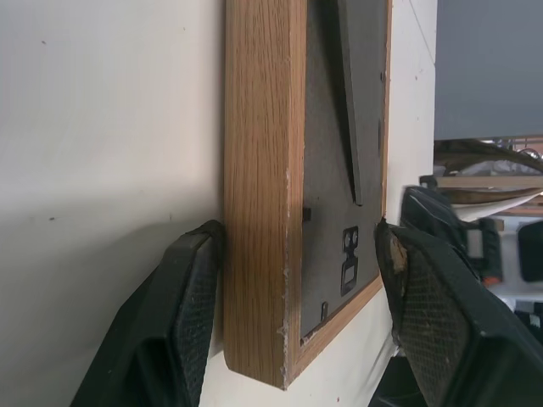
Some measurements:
Of point (51, 278) and point (250, 354), the camera is farther from point (250, 354).
Of point (220, 278) and point (538, 247), the camera is farther from point (538, 247).
Along the camera's viewing axis, point (284, 50) is 89 millimeters out.
